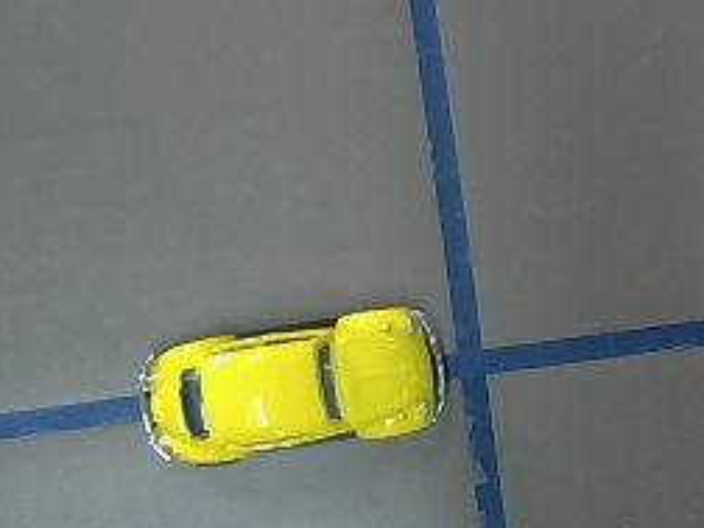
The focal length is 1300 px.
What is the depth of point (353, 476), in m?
0.500
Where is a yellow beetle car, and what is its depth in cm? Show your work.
Location: (222, 398)
Opposite edges: (142, 410), (443, 363)
Size in pixels = √((443 - 142)² + (410 - 363)²) = 305 px
True size ≈ 11.3 cm
Depth = focal length × true size / size in pixels = 1300 × 11.3 / 305 = 48.2 cm
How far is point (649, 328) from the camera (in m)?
0.496
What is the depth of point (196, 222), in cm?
49.9
